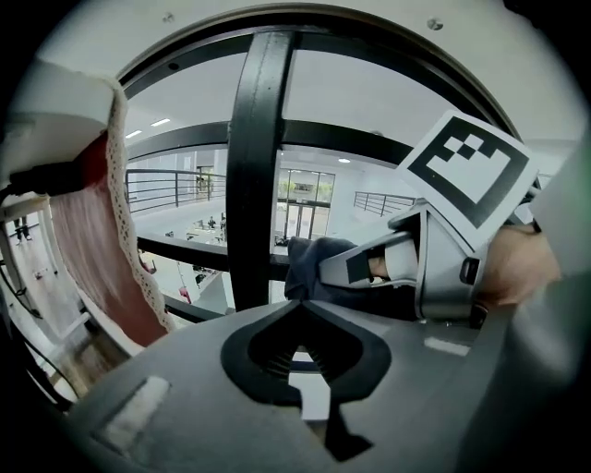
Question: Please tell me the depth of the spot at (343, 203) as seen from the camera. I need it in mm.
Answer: ~7617mm

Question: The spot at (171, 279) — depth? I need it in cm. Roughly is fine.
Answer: ~334cm

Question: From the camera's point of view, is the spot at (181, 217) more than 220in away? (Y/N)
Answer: N

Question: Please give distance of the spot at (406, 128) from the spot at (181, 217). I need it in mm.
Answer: ~6382mm

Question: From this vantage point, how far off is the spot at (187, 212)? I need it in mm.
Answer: ~2860mm

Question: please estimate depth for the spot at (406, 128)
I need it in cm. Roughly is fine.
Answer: ~285cm

